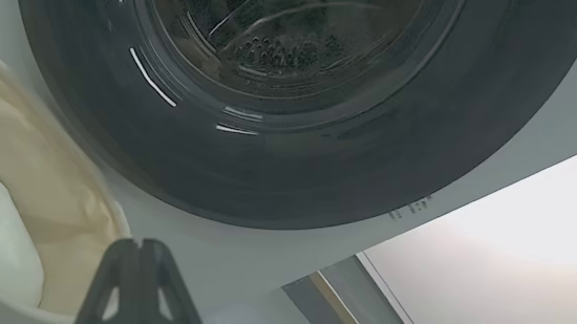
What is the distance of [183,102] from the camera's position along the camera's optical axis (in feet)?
1.73

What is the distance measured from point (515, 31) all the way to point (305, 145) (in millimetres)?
194

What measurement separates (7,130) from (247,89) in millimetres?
268

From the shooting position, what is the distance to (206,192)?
1.758 ft

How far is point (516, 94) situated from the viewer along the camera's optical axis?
1.613 ft

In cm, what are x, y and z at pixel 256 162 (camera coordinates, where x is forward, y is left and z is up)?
(53.5, 3.3, 0.0)

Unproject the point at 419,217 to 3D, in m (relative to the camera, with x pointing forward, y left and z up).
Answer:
(0.587, -0.131, -0.059)

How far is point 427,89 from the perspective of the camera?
1.688 feet

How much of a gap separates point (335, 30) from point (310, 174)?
13.9 cm

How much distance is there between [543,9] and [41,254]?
54.1 centimetres

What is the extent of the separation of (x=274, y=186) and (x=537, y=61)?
0.24 m

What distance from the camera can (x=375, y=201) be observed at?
54.1 cm

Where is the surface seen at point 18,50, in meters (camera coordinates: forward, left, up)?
(0.510, 0.284, 0.122)

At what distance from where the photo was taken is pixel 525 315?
5.959ft

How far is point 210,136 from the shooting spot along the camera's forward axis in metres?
0.53

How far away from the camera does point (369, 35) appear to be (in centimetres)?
52.2

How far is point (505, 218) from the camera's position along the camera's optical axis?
165.5cm

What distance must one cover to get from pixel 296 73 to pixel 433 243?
1288 millimetres
